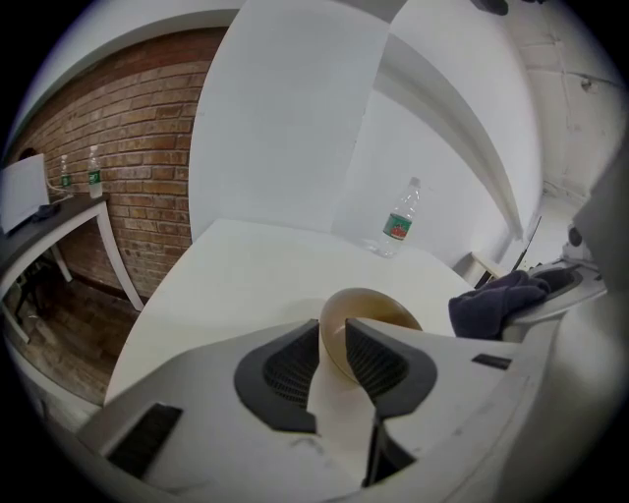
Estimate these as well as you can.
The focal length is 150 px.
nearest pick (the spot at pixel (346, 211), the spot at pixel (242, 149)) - the spot at pixel (242, 149)
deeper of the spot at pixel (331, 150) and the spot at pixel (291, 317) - the spot at pixel (331, 150)
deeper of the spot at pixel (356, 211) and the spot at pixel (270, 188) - the spot at pixel (356, 211)
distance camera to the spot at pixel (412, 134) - 42.1 centimetres
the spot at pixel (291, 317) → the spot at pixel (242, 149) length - 37.8 centimetres
